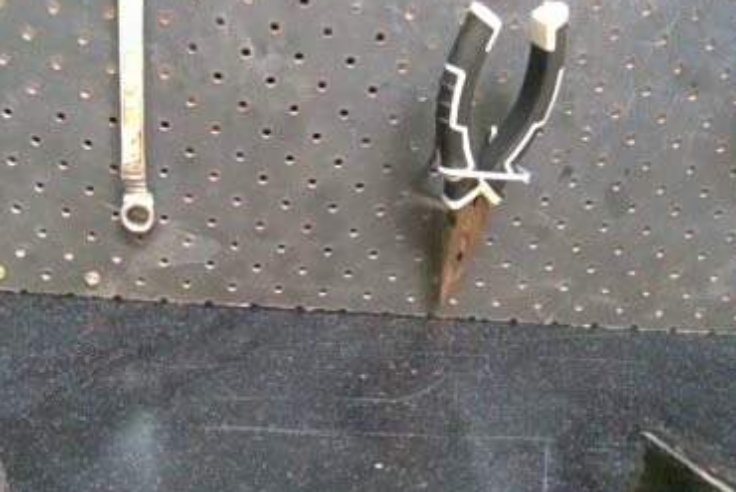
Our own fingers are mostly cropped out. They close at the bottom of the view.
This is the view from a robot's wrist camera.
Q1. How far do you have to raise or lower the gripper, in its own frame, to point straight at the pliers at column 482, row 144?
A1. down 3.4 centimetres

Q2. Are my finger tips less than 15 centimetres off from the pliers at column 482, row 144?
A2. no

